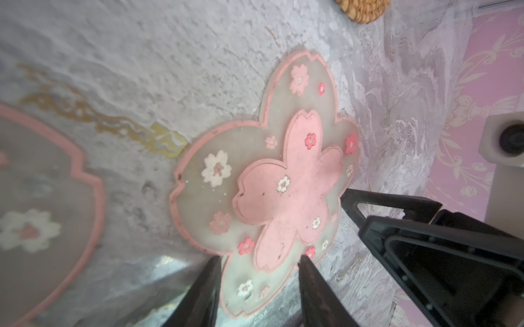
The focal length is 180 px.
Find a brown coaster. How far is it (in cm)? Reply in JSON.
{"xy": [364, 11], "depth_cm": 11.8}
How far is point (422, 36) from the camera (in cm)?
20.5
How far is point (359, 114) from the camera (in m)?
0.155
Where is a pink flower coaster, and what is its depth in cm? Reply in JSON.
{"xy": [262, 176], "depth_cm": 10.2}
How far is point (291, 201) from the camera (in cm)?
12.2
